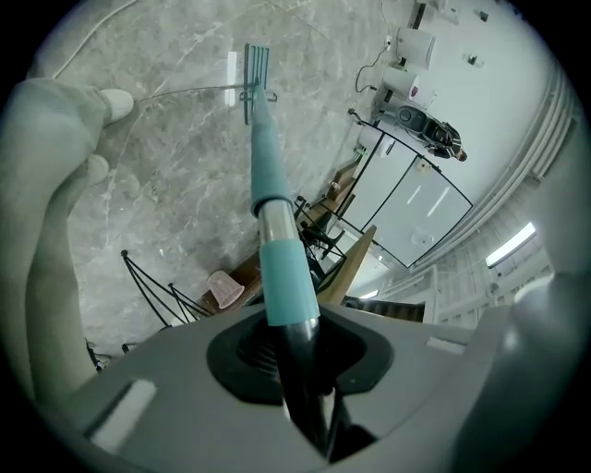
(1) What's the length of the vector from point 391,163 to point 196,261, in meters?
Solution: Just about 3.342 meters.
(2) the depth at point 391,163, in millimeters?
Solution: It's roughly 2224 millimeters from the lens.
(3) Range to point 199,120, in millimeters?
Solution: 383 millimeters or so.
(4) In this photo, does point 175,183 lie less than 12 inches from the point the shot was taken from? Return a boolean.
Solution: false
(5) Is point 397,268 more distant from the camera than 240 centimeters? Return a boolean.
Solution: true
